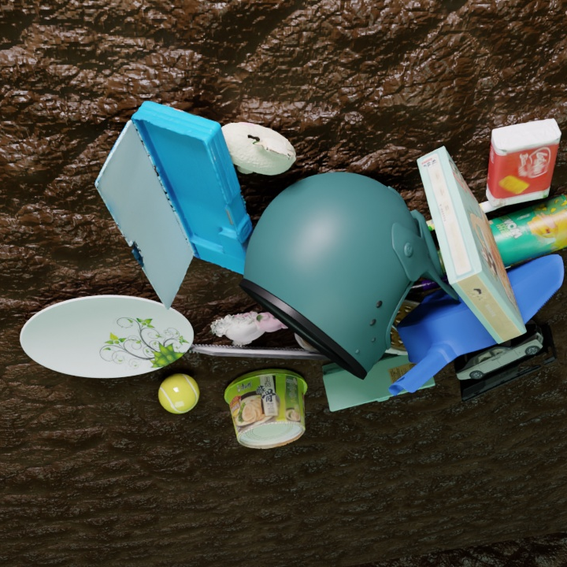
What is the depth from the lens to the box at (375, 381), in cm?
125.8
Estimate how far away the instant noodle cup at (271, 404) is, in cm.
126.6
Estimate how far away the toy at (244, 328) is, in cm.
106.2
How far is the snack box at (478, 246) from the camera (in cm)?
83.7
